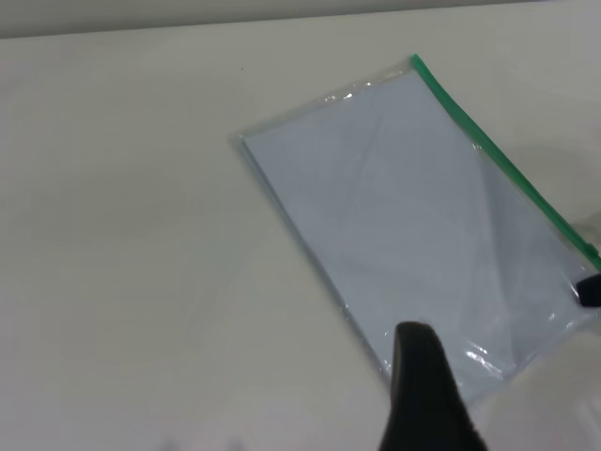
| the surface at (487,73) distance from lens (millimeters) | 651 |
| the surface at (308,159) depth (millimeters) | 552 |
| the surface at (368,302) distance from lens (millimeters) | 505 |
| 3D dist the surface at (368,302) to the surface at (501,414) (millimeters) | 144 |
